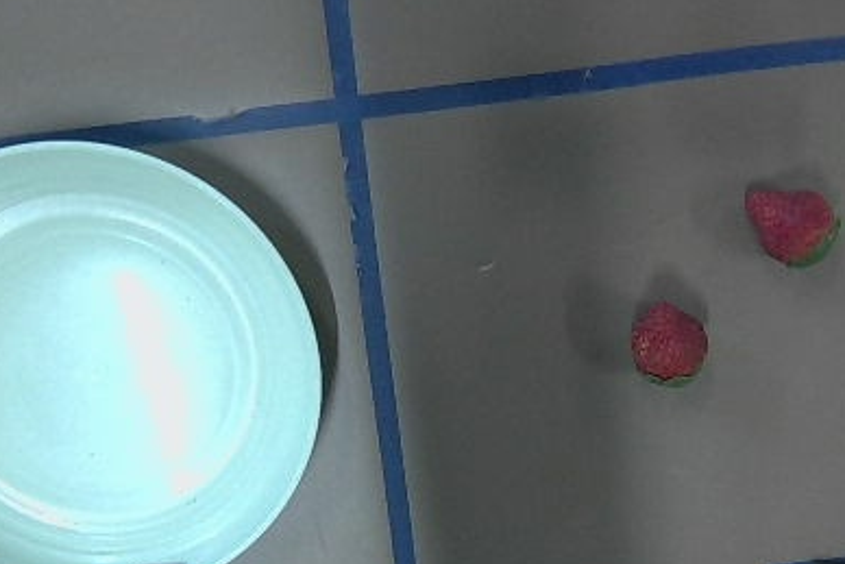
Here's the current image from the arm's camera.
camera depth of the pale green plate at <79, 369> (inches):
17.2
the strawberry at <793, 223> width, estimated (inches):
1.3
